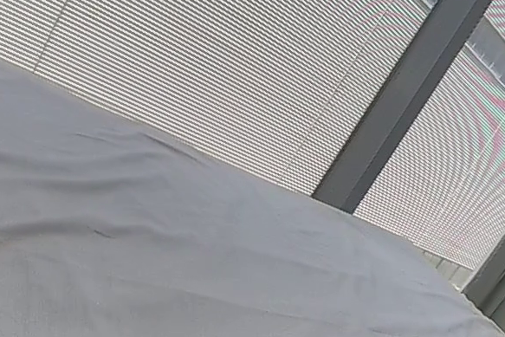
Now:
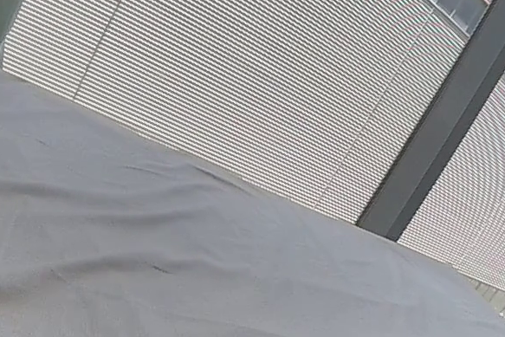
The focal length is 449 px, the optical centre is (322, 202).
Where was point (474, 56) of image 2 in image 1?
[433, 31]
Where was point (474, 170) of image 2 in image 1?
[430, 144]
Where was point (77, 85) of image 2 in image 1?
[29, 52]
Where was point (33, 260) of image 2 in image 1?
out of view
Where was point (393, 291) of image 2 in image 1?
[344, 261]
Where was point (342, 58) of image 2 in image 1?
[299, 29]
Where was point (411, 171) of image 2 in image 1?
[367, 143]
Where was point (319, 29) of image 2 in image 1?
out of view
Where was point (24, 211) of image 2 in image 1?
out of view
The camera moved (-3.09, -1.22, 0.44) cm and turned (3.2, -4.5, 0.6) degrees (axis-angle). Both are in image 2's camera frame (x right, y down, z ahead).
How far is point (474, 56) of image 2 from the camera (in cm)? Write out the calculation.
Same point in image 1: (433, 31)
Lens distortion: too large to triangulate
Depth ≈ 148.4 cm
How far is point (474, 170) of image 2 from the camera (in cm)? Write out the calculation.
Same point in image 1: (430, 144)
Lens distortion: small
With the camera's turn undone = (430, 144) rotated by (-3.2, 4.5, -0.6) degrees = (467, 167)
Shift in x = 467 - 474 = -7 px, too small to triangulate
Depth ≈ 163.0 cm
